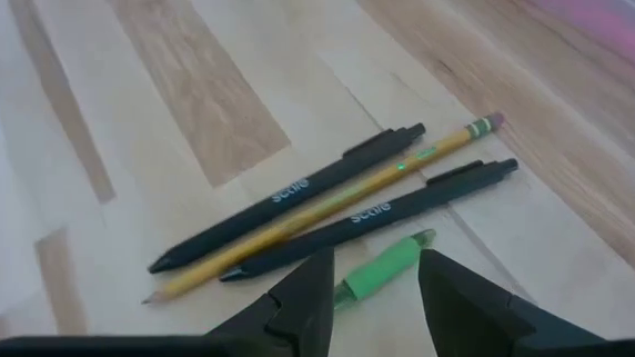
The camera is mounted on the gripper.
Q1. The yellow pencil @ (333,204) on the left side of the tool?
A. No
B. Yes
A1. B. Yes

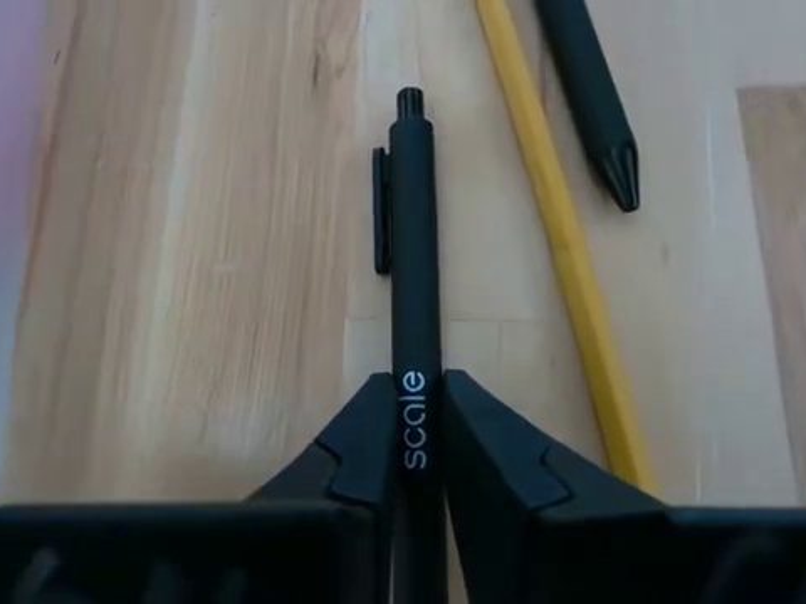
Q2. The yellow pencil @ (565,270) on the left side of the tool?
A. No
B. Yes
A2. A. No

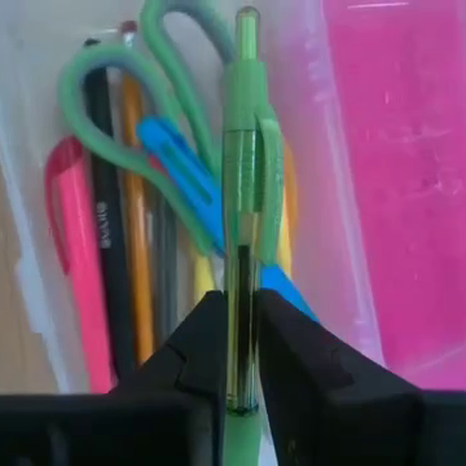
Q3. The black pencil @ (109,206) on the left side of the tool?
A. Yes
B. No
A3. A. Yes

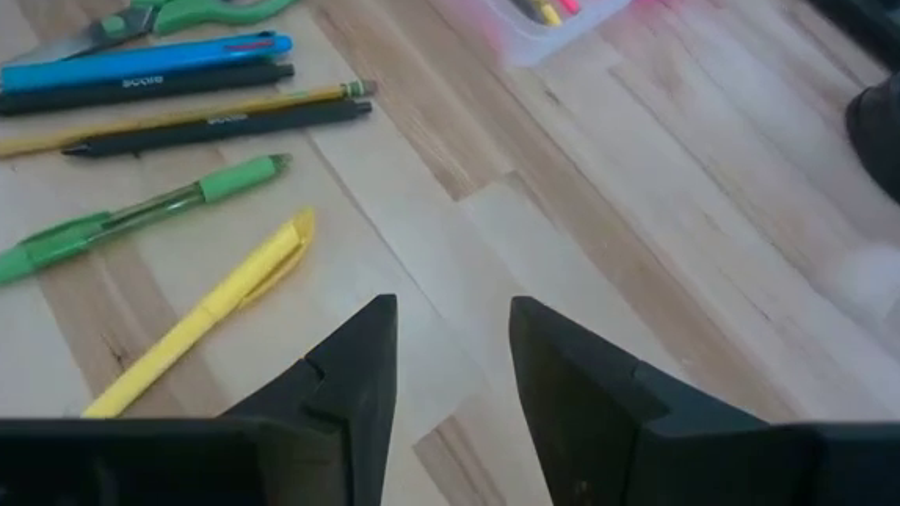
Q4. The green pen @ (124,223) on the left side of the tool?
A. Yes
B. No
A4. A. Yes

